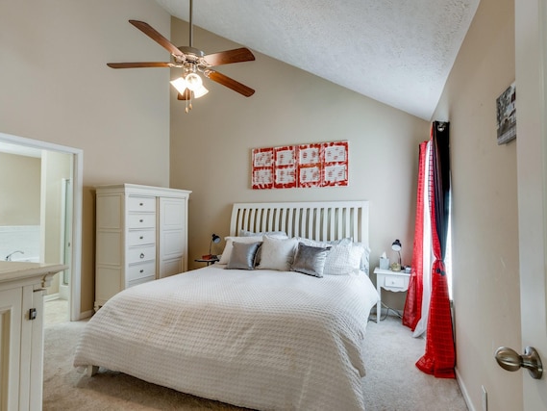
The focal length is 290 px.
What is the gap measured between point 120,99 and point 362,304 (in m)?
4.11

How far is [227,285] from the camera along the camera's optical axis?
8.33 ft

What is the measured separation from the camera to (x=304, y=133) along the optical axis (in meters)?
4.13

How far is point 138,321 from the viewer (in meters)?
2.17

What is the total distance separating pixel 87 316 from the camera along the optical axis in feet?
12.5

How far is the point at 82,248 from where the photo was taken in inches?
149

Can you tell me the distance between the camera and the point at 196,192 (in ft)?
15.9

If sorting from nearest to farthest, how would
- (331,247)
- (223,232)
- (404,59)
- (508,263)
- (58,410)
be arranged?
1. (508,263)
2. (58,410)
3. (404,59)
4. (331,247)
5. (223,232)

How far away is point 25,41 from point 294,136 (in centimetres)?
318

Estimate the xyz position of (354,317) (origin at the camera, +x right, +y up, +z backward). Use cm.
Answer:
(56, -77, -201)

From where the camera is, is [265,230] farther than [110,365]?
Yes

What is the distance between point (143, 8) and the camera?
4465mm

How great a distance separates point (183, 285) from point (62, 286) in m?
3.55

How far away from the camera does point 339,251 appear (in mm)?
3228

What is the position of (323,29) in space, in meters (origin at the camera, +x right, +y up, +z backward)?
(0.43, 1.52, -2.52)

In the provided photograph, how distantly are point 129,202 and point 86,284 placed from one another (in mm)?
1223

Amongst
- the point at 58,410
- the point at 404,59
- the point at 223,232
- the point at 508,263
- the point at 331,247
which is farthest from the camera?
the point at 223,232

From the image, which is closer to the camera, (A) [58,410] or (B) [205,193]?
(A) [58,410]

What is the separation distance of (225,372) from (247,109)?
11.9ft

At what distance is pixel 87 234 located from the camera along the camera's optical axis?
12.7 ft

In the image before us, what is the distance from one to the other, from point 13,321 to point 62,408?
1.28 metres

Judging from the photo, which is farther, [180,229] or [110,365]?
[180,229]

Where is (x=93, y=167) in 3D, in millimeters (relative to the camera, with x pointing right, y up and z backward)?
(-2323, 485, -3907)
